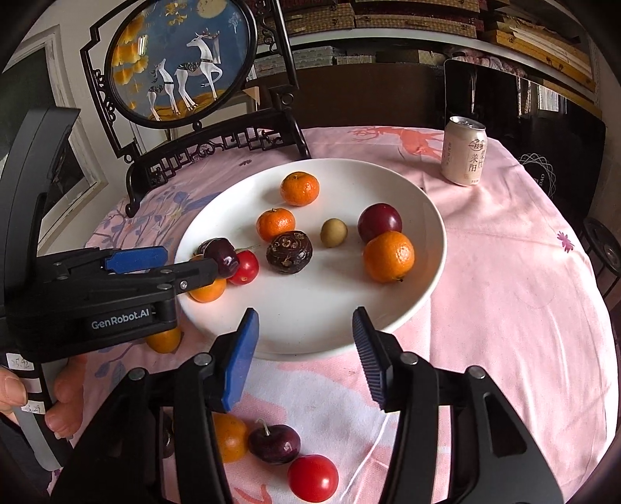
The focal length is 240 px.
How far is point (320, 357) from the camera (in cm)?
12.6
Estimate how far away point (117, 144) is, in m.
0.344
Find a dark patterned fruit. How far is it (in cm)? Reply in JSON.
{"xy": [290, 251], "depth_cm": 19.9}
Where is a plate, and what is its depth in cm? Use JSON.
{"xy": [305, 310], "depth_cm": 18.2}
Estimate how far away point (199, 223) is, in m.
0.249
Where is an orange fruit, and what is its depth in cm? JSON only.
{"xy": [389, 254], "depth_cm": 16.2}
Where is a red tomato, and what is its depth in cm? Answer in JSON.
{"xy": [247, 271], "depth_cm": 19.4}
